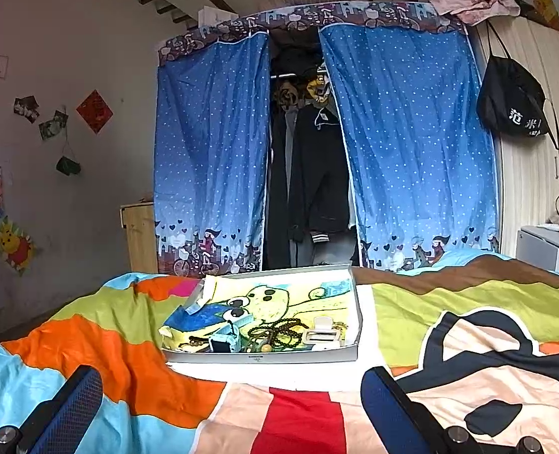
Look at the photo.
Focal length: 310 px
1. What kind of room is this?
A bedroom
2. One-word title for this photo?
Bedroom
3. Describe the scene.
A shallow box holding a yellow cartoon-patterned cloth, a beaded string and a few small items sits on a brightly coloured bed cover. Behind it, blue patterned curtains hang partly open in front of dark clothes. A black drawstring bag hangs on the right, and small decorations are on the wall at the left.
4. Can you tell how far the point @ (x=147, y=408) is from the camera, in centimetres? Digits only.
36
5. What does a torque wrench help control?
How tightly a bolt is turned
